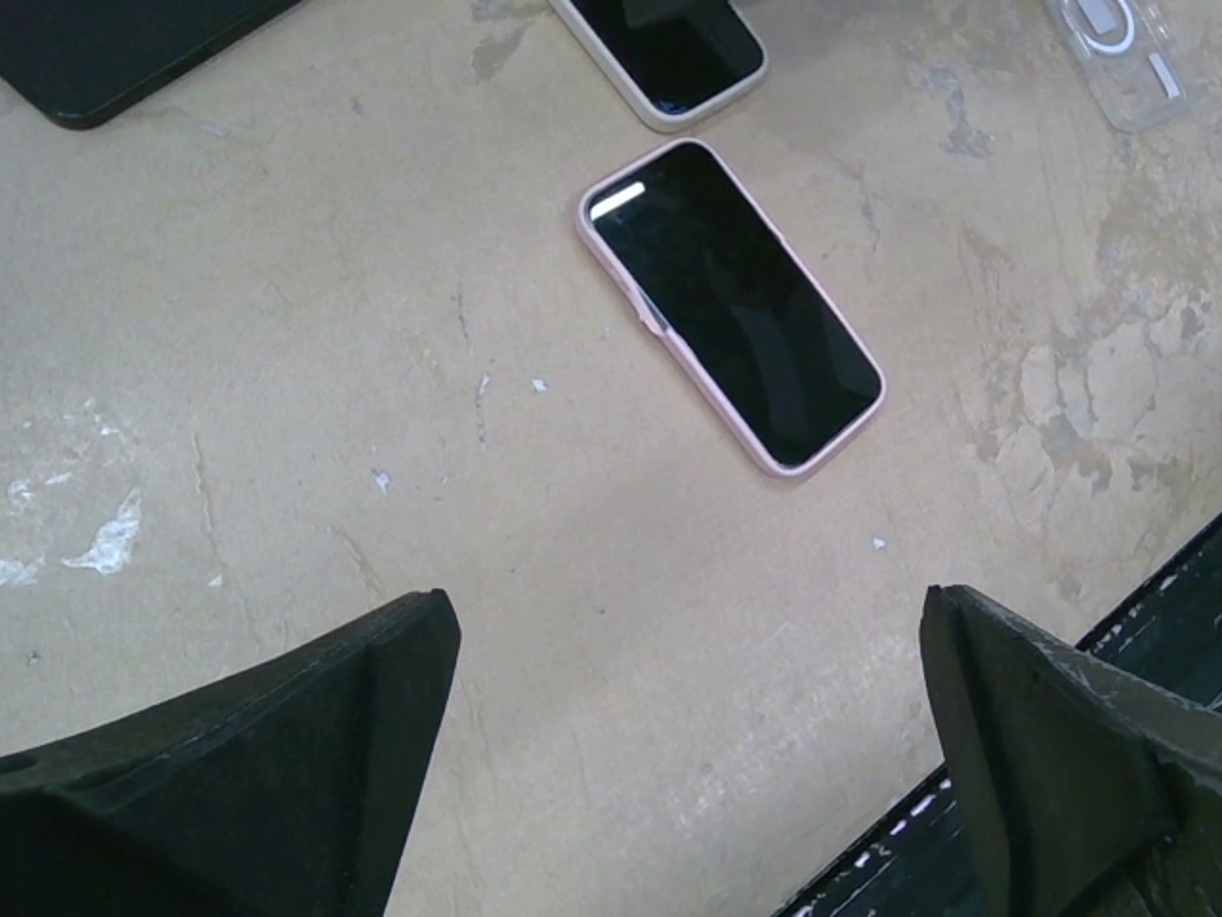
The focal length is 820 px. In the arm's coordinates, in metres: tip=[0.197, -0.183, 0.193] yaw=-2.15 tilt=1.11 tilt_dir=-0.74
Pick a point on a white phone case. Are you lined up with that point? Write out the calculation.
White phone case: at (663, 123)
Going straight down, the gripper lands at: (562, 642)
Gap right in the picture ≈ 0.032 m
Gap up in the picture ≈ 0.231 m
Picture right, in the arm's axes = (cos(yaw), sin(yaw)) = (cos(-2.15), sin(-2.15)) = (-0.547, -0.837)
Picture up, in the arm's axes = (-sin(yaw), cos(yaw)) = (0.837, -0.547)
Move = gap right × picture right + gap up × picture up = 0.032 × (-0.547, -0.837) + 0.231 × (0.837, -0.547) = (0.176, -0.153) m
Target = tip + move = (0.197, -0.183) + (0.176, -0.153) = (0.373, -0.336) m
Distance to move = √(0.176² + (-0.153)²) = 0.233 m
Lined up (within 0.02 m)? 0.233 ≥ 0.02, so no
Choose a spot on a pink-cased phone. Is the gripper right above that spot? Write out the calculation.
Pink-cased phone: at (663, 333)
Going straight down, the gripper lands at: (562, 642)
Gap right in the picture ≈ 0.035 m
Gap up in the picture ≈ 0.128 m
Picture right, in the arm's axes = (cos(yaw), sin(yaw)) = (cos(-2.15), sin(-2.15)) = (-0.547, -0.837)
Picture up, in the arm's axes = (-sin(yaw), cos(yaw)) = (0.837, -0.547)
Move = gap right × picture right + gap up × picture up = 0.035 × (-0.547, -0.837) + 0.128 × (0.837, -0.547) = (0.088, -0.099) m
Target = tip + move = (0.197, -0.183) + (0.088, -0.099) = (0.285, -0.282) m
Distance to move = √(0.088² + (-0.099)²) = 0.132 m
Lined up (within 0.02 m)? 0.132 ≥ 0.02, so no
